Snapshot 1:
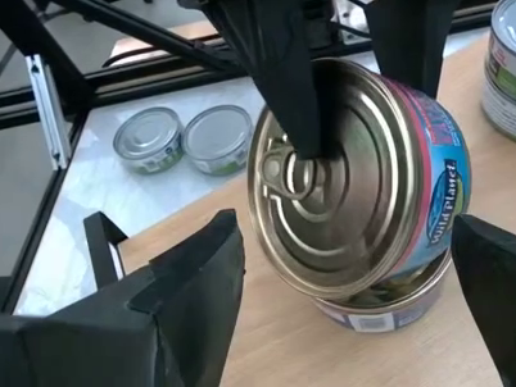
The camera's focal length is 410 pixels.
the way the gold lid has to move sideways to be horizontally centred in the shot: left.
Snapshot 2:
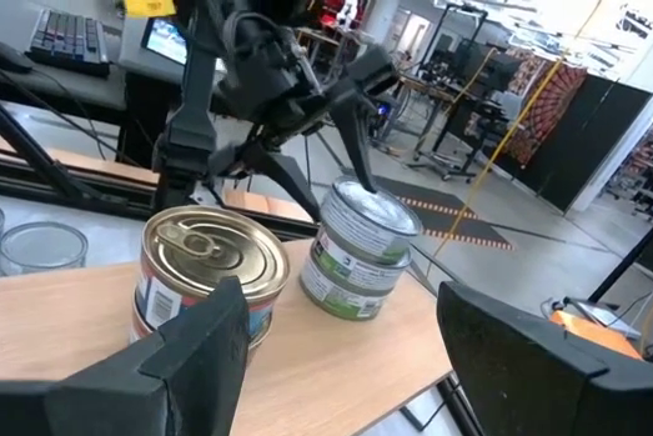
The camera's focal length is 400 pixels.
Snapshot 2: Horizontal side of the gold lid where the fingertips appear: right
